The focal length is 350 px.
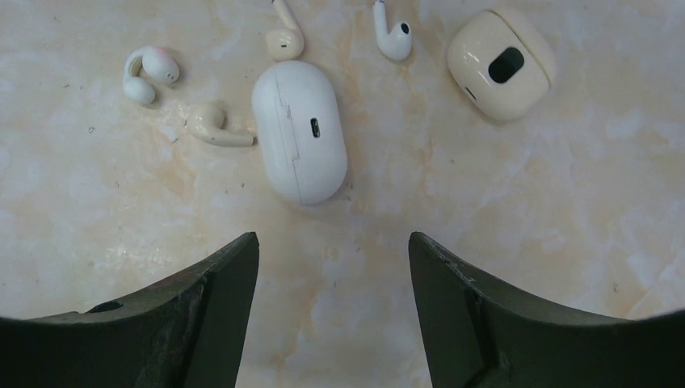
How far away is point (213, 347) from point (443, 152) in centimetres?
14.7

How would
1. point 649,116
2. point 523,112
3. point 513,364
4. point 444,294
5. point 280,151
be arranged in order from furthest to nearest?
1. point 649,116
2. point 523,112
3. point 280,151
4. point 444,294
5. point 513,364

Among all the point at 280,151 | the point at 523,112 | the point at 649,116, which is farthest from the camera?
the point at 649,116

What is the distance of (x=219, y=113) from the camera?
16.9 centimetres

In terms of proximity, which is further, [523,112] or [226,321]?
[523,112]

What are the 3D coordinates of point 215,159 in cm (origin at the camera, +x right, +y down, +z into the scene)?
(-6.4, -1.9, 17.6)

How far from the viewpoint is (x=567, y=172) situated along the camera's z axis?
0.201 meters

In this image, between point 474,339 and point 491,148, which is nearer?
point 474,339

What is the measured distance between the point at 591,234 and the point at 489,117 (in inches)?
3.73

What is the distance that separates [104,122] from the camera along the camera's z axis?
0.168 m

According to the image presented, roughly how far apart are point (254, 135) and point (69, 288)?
0.119 meters

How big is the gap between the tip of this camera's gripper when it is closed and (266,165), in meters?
0.049

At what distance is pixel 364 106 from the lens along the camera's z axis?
18.4 centimetres

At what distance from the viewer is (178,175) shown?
0.572ft

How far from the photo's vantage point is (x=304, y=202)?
0.544ft

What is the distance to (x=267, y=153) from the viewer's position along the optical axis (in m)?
0.160

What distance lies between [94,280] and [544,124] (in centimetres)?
25.4

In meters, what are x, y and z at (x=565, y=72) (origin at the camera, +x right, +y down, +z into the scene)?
(0.127, -0.071, 0.197)

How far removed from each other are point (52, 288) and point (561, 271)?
0.897ft

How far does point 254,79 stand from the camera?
17.6 cm

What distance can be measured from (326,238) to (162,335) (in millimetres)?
120

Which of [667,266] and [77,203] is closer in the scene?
[77,203]

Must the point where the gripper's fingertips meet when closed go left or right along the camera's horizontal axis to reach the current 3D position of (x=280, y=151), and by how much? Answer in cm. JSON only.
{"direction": "left", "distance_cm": 2.4}

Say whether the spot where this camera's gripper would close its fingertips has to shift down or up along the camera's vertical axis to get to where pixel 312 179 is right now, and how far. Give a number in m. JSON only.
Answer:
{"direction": "up", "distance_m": 0.028}

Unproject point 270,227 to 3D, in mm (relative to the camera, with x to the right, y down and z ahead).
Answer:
(-38, 16, 182)

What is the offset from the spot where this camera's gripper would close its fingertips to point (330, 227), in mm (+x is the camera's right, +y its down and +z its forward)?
(-2, -4, 37)

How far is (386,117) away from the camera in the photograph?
0.186 meters
